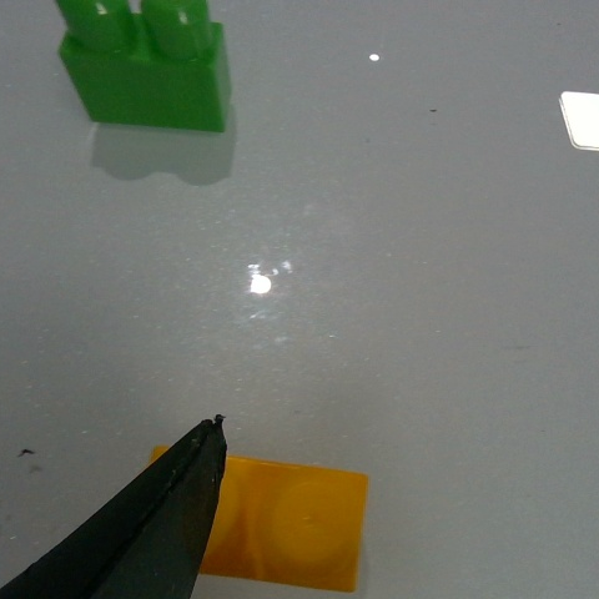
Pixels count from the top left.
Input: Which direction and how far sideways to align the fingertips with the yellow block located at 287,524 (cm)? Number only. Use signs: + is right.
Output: -2.8
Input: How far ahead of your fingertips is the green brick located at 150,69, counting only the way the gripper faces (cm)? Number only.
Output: 15.6
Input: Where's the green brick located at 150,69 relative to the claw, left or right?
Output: left
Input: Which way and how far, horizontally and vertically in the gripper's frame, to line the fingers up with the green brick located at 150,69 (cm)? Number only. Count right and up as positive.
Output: (-10.1, 5.2)
